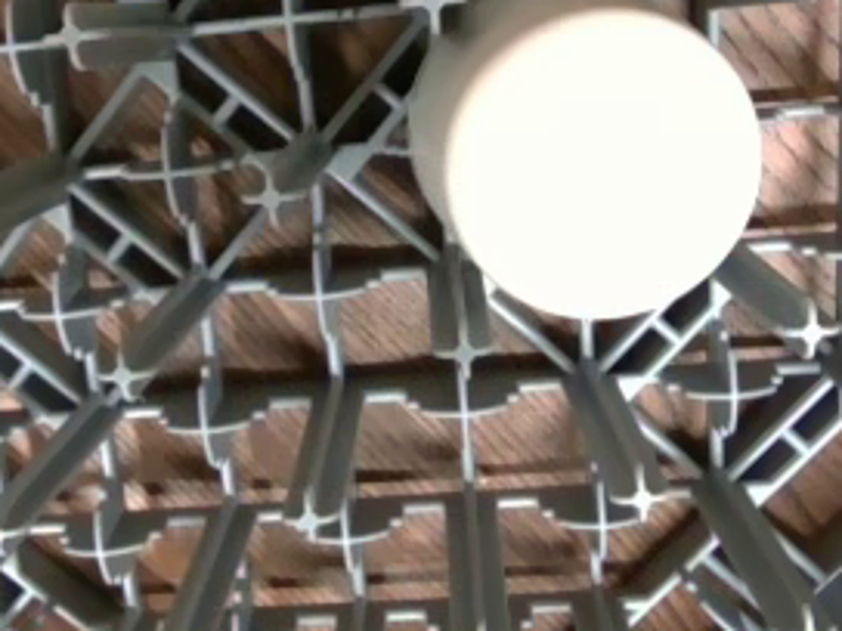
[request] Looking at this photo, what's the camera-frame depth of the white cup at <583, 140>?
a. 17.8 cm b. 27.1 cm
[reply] a
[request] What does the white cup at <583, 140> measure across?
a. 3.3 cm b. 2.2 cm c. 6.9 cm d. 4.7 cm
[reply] c
